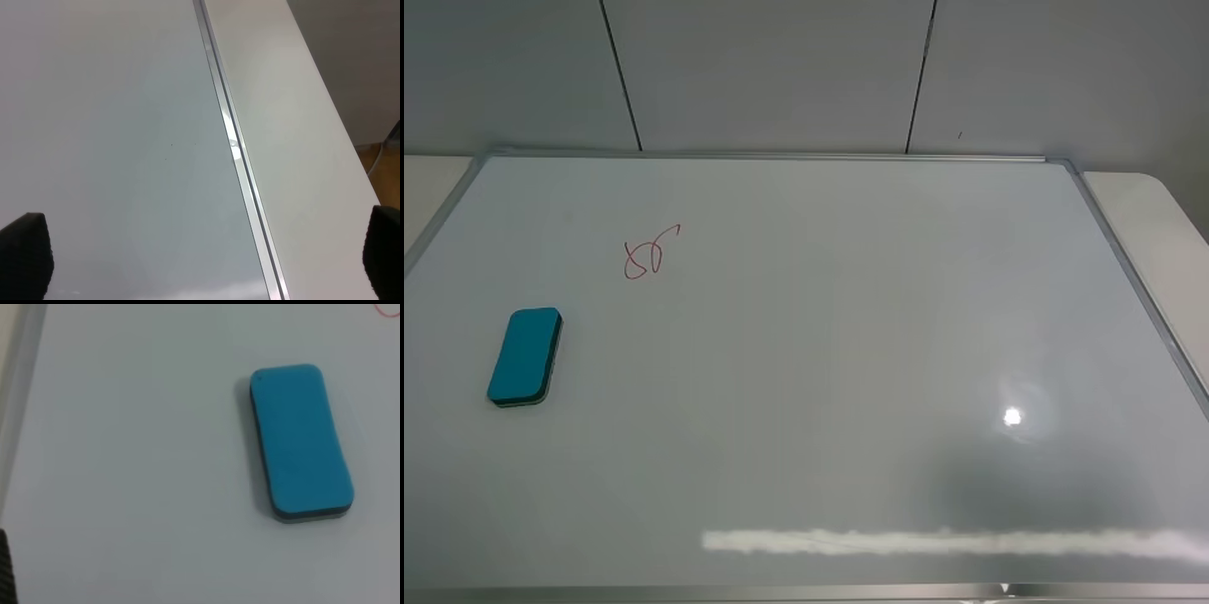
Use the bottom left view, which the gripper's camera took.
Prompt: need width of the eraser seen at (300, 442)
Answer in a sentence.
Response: The eraser seen at (300, 442) measures 4.8cm across.

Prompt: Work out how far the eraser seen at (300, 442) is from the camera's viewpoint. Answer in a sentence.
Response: The distance from the camera to the eraser seen at (300, 442) is 38.2cm.

